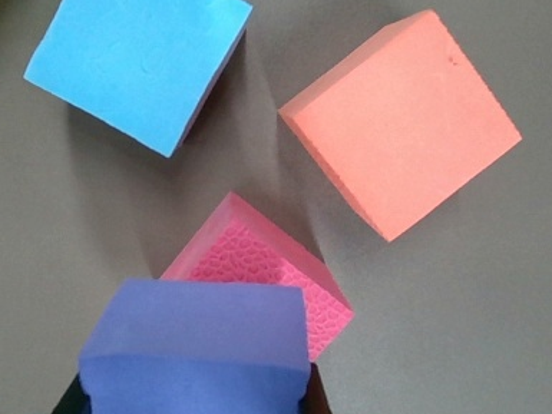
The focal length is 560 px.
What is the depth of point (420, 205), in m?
0.206
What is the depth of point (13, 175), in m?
0.260
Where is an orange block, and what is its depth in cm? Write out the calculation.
Pixel: (403, 122)
Opposite edges: (331, 178), (473, 67)
Span in pixels = √((473 - 331)² + (178 - 67)²) = 180 px
True span ≈ 6.4 cm
Depth = focal length · true span / span in pixels = 560 · 6.4 / 180 = 19.9 cm
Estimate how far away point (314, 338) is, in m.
0.212
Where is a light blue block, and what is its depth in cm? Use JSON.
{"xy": [141, 37], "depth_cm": 19.4}
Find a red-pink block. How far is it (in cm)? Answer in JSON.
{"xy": [237, 245], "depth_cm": 20.5}
